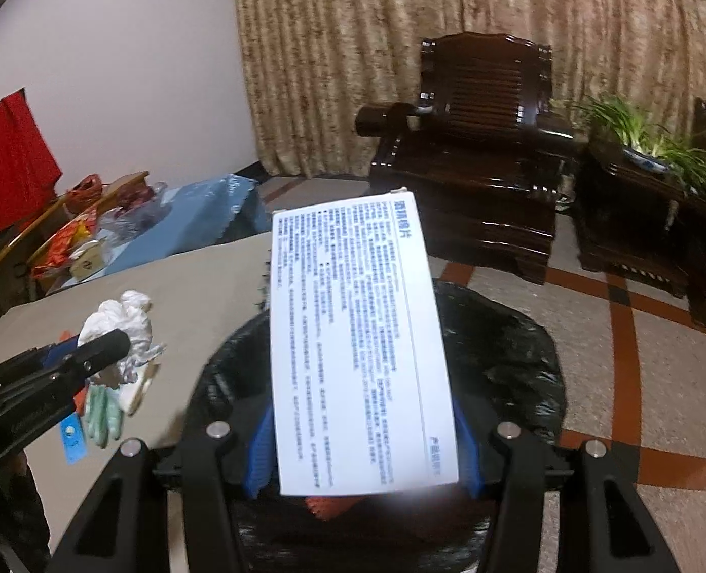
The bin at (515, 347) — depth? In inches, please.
around 10.0 inches
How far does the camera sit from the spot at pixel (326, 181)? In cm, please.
around 220.3 centimetres
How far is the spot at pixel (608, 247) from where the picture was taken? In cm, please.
around 98.0 centimetres
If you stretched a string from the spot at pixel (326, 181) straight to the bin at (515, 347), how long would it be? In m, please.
around 2.147 metres
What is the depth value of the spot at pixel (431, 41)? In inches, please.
around 48.9 inches
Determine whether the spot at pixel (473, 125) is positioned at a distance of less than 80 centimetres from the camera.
nope
